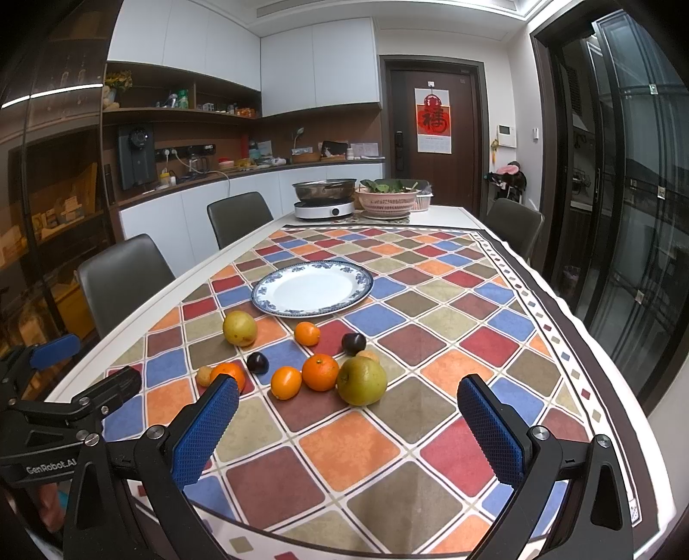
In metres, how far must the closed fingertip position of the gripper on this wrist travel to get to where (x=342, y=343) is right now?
0.187

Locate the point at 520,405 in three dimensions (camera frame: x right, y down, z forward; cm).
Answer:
(18.3, 11.5, 22.2)

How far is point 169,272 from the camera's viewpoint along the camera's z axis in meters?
0.864

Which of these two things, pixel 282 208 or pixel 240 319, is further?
pixel 282 208

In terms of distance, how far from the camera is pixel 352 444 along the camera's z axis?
0.210m

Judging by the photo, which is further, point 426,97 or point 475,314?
point 426,97

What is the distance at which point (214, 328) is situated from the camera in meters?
0.383

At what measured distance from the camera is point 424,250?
639 mm

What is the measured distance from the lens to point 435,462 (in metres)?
0.185

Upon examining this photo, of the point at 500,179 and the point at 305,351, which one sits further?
the point at 500,179

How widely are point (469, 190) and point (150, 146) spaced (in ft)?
8.610

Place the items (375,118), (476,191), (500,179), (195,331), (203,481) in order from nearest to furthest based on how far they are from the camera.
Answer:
1. (203,481)
2. (195,331)
3. (500,179)
4. (375,118)
5. (476,191)

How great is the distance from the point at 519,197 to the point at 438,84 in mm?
1309

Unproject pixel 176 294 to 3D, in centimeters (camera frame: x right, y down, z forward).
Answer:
(-38.3, -0.7, 50.5)

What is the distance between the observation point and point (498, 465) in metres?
0.064

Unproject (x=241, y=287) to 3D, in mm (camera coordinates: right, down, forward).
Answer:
(-218, -20, 512)

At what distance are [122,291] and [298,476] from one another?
35.93 inches

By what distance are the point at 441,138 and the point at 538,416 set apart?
255.4cm

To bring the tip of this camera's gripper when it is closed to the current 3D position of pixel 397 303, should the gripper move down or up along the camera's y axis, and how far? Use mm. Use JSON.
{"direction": "up", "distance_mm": 26}

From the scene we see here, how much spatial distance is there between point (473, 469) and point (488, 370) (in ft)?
0.433

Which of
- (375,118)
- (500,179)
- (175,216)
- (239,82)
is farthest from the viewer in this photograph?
(375,118)

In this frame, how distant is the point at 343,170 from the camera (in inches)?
77.86

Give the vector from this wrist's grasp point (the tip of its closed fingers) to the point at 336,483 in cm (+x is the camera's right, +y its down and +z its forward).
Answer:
(-1.0, 11.4, 4.7)

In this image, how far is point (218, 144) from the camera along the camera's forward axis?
1.736 metres

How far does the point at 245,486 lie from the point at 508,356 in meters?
0.328

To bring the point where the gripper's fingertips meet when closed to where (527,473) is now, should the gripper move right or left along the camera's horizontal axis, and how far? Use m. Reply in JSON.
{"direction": "right", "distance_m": 0.047}

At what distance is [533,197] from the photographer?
5.295 ft
